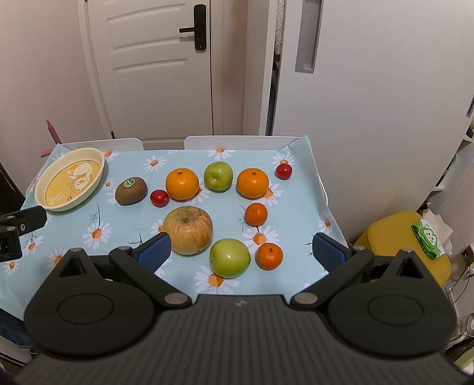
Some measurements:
Question: If a printer prints this photo starting from its bottom edge, which of the green apple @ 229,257 or the red cherry tomato @ 160,198 gets printed first?
Answer: the green apple

Question: Would rotating the camera to the right push the red cherry tomato @ 160,198 further from the centre of view?
Answer: yes

Question: Cropping slivers off the image's upper edge, which object is lost sooner, the red cherry tomato @ 160,198 or the green apple?
Answer: the red cherry tomato

